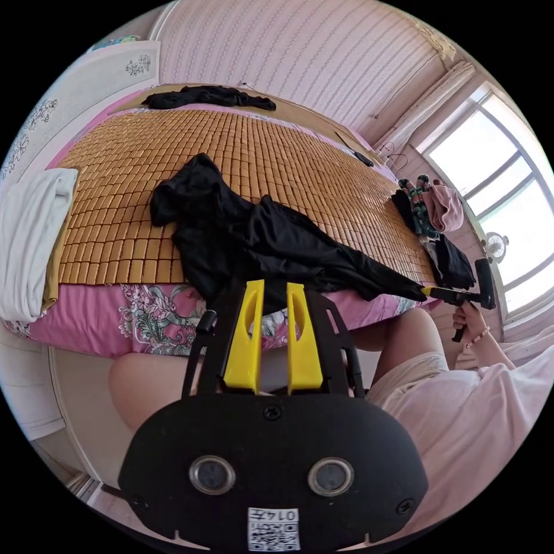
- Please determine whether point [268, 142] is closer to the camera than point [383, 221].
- yes
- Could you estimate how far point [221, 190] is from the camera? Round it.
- Looks like 28 cm.
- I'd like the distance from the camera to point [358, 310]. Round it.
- 41 cm from the camera.
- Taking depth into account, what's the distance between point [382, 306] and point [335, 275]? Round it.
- Close to 22 cm.
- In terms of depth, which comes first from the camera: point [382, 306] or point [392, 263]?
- The closer one is point [382, 306].
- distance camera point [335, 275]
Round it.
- About 38 cm.
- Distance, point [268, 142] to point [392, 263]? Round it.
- 70 cm
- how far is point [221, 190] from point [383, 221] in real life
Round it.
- About 72 cm.
